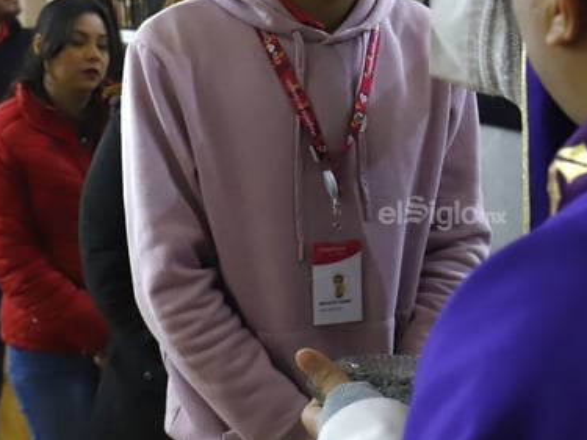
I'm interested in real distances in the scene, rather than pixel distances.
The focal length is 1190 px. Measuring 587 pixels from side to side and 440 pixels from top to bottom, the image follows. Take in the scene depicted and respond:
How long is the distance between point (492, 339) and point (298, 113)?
2.89ft

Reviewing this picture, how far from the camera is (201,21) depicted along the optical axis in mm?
1631

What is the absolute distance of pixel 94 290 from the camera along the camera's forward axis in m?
2.22

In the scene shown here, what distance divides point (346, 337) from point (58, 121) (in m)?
1.60

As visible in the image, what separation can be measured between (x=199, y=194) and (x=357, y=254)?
0.77 feet

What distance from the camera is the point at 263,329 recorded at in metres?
1.65

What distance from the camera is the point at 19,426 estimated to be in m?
4.90

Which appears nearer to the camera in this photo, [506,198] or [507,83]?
[507,83]

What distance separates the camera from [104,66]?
122 inches

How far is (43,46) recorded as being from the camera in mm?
3069

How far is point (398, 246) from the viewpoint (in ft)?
5.61

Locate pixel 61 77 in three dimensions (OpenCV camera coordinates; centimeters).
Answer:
(-59, -36, 307)

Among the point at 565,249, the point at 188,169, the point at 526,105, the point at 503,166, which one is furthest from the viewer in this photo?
the point at 503,166

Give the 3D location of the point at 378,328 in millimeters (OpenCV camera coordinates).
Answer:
(121, 154, 1716)

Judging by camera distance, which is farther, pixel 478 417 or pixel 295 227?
pixel 295 227

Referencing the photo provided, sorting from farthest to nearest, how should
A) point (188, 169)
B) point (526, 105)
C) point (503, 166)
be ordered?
point (503, 166), point (188, 169), point (526, 105)

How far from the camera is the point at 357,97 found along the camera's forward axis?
1664 millimetres

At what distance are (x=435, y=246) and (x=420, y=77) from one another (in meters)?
0.27

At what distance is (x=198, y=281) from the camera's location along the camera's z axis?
1598 mm

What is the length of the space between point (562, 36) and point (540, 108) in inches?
13.7

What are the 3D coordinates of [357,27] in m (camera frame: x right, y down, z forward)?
(0.09, -0.27, 1.69)

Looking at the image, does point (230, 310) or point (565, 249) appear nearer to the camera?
point (565, 249)

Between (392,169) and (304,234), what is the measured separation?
0.16 metres
